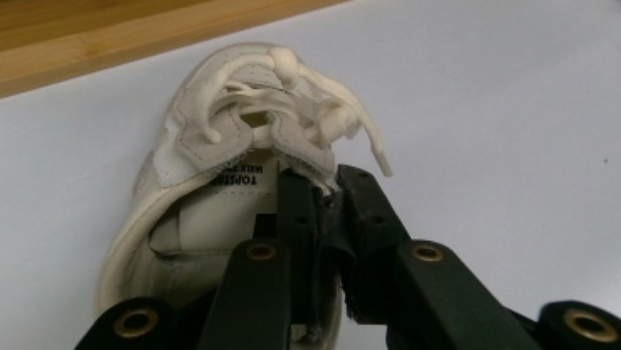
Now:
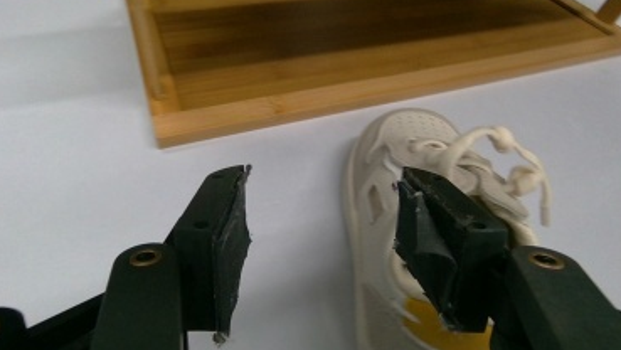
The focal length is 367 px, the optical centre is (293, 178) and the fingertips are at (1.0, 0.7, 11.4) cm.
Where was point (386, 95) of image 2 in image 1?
[241, 18]
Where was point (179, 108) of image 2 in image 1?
out of view
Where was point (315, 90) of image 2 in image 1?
[145, 19]
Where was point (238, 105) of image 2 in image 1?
[32, 49]
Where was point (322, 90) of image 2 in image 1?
[155, 18]
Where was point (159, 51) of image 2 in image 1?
out of view
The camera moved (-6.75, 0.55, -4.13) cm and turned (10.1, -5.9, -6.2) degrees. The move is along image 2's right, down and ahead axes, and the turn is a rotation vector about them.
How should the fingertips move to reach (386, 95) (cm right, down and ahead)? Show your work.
Same point in image 1: (241, 18)
Lens distortion: small
With the camera's turn undone = (241, 18) rotated by (-10.1, 5.9, 6.2) degrees = (294, 89)
Parallax in x = 294 - 386 = -92 px
Pixels from centre = 294 - 293 = 1 px
Depth = (focal length * move right - pixels from centre * move ahead) / parallax = (367 * (-6.75) - 1 * (-4.13)) / (-92) = (-2477.25 - (-4.13)) / (-92) = -2473.12 / (-92) = 26.9 cm
Right of the camera = (x - centre x) * depth / focal length = (386 - 293) * 26.9 / 367 = 6.8 cm
Down from the camera = (y - centre y) * depth / focal length = (95 - 178) * 26.9 / 367 = -6.1 cm
Offset = (right, down, depth) - fingertips = (6.8, -6.1, 26.9) - (1.0, 0.7, 11.4) = (5.8, -6.8, 15.5) cm
Between the fingers? no
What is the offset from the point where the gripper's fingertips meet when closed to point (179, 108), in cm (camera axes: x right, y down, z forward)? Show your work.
Same point in image 1: out of view, so can't triangulate
Estimated depth ≈ 23.7 cm
Right of the camera = (x - centre x) * depth / focal length = (179 - 293) * 23.7 / 367 = -7.4 cm
Down from the camera = (y - centre y) * depth / focal length = (108 - 178) * 23.7 / 367 = -4.5 cm
Offset = (right, down, depth) - fingertips = (-7.4, -4.5, 23.7) - (1.0, 0.7, 11.4) = (-8.4, -5.2, 12.3) cm
Between the fingers? no
